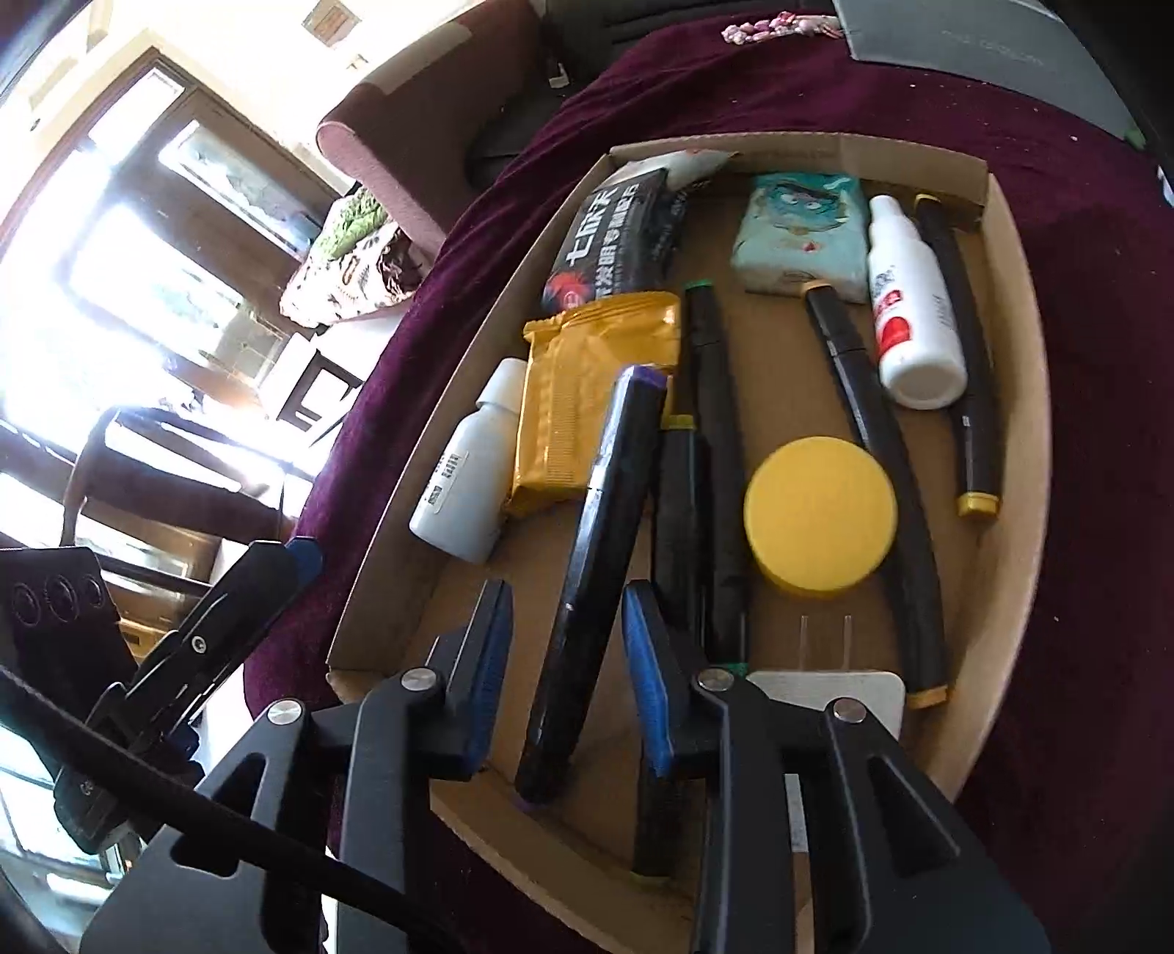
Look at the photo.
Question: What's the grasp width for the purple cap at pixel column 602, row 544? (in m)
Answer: 0.014 m

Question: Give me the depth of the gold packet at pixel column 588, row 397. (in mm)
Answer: 137 mm

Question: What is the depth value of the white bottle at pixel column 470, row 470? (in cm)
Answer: 14.8 cm

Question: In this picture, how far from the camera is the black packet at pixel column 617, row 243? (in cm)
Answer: 14.8 cm

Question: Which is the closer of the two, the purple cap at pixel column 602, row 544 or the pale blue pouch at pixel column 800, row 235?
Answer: The purple cap

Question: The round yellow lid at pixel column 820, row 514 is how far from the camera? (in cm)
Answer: 9.4 cm

